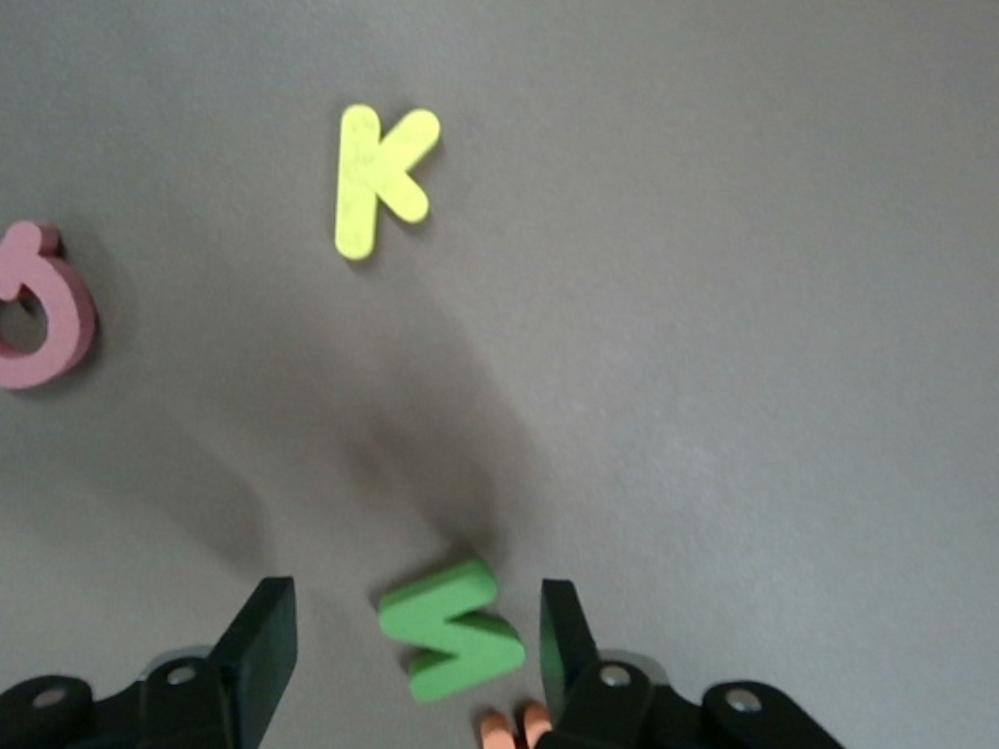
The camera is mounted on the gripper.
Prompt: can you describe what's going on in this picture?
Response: a black two-fingered gripper is reaching in over a plain grey surface, with a green letter sitting between its jaws. there's a yellow k further up and a pink curved piece cut off at the left edge. a bit of something orange also peeks out at the bottom by the right jaw.

Prompt: tool tip to the green letter located at <453, 631>, distance please
Answer in cm.
Response: Around 1.2 centimetres, I'd say.

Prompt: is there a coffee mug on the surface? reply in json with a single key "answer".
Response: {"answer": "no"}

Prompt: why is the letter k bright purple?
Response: it's not purple, the k is actually yellow.

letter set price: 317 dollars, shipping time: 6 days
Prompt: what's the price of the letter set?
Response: 317 dollars

